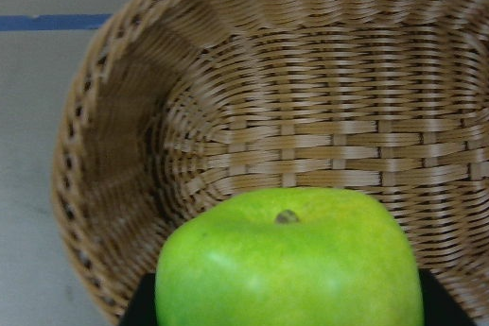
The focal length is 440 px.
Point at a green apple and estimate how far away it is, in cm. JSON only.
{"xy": [294, 269], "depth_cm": 12.0}
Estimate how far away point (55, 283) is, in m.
0.29
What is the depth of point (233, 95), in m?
0.29
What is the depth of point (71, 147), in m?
0.22
